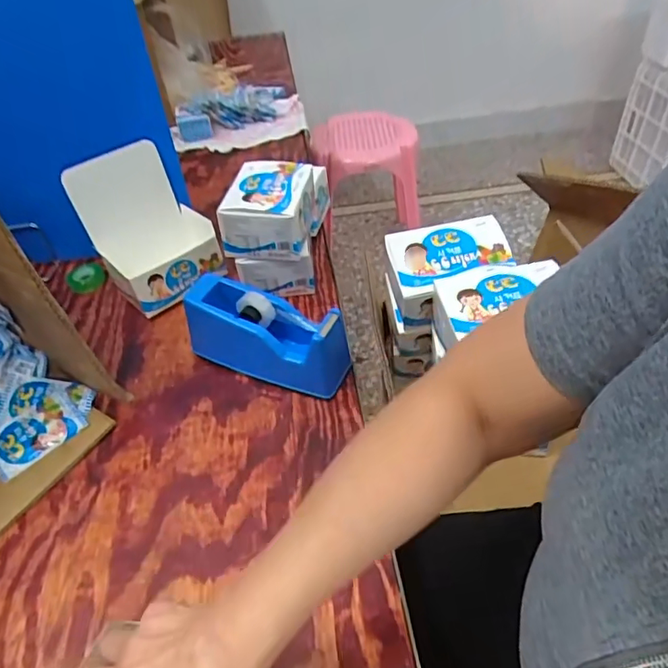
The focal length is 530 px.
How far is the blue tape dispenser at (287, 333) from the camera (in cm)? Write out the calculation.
Edge pixels: (185, 313), (351, 359)
Actual size ≈ 21.8 cm
Size in the image = sqrt((351 - 185)^2 + (359 - 313)^2) = 172 px
Depth = focal length * actual size / size in the image = 530 * 21.8 / 172 = 67.2 cm
